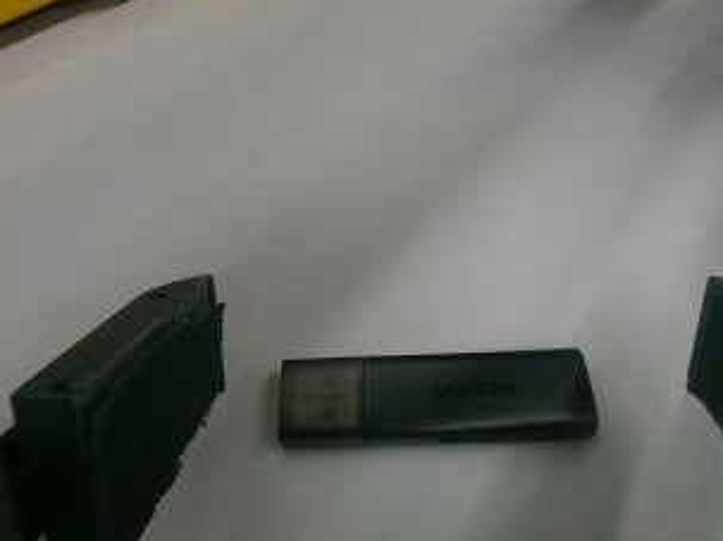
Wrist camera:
**Which of these is closer to the viewer: the point at column 430, row 303 or the dark USB stick @ column 437, row 396? Reply in plain English.**
In the comparison between the point at column 430, row 303 and the dark USB stick @ column 437, row 396, the closer to the camera is the dark USB stick @ column 437, row 396.

**Estimate the true distance between the point at column 654, row 122 and the dark USB stick @ column 437, row 396. Roughly is fine. Reply in plain English.**
The actual distance between the point at column 654, row 122 and the dark USB stick @ column 437, row 396 is close to 120 mm.

**Find the distance between the point at column 51, row 48 and the camera. Roughly is fine. Reply in plain English.**
The point at column 51, row 48 lies at roughly 162 mm from the camera.

